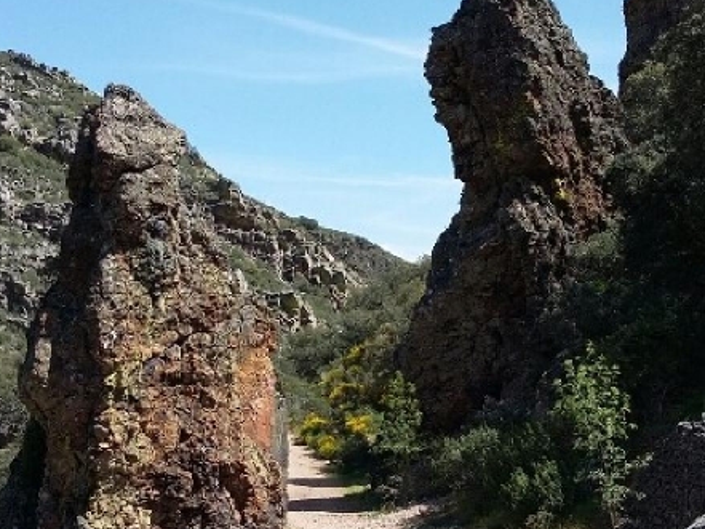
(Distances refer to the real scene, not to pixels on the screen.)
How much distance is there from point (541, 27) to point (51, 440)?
18026 mm

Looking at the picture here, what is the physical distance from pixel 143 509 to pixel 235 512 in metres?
1.51

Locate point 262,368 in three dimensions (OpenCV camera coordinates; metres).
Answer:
(-1.33, 1.55, 16.21)

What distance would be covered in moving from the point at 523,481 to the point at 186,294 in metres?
6.70

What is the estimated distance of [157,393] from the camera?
14.5 metres

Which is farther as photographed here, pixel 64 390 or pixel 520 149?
pixel 520 149

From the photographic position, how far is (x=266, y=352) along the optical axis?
1637 cm

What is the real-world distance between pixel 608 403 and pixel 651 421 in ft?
5.65

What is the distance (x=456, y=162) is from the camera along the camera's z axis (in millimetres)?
27886

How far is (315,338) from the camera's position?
59.5m

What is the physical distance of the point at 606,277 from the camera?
2468cm

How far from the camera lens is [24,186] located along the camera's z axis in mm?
59412

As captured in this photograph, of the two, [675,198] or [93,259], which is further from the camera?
[675,198]

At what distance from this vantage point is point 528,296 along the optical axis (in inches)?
1012

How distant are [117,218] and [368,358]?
99.3ft

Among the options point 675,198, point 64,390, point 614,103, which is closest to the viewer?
point 64,390

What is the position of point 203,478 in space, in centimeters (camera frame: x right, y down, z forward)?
(-201, 290, 1477)

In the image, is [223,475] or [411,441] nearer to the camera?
[223,475]

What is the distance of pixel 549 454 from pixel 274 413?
209 inches

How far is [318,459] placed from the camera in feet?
123

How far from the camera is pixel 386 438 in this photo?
25.0 meters

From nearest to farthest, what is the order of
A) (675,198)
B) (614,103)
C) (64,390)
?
(64,390) → (675,198) → (614,103)

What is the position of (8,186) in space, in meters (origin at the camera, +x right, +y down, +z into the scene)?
(-18.38, -4.21, 58.47)
